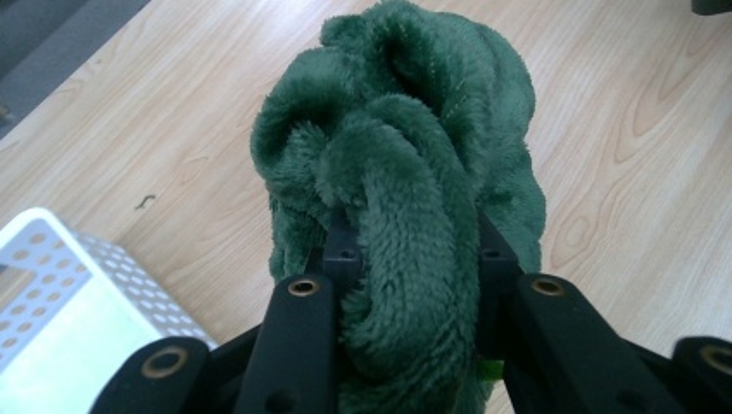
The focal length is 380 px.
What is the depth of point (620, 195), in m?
0.273
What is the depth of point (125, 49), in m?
0.374
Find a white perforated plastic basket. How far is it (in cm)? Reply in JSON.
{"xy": [87, 309], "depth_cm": 29.3}
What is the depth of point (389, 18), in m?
0.088
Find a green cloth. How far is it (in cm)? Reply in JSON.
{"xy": [392, 123], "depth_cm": 8.4}
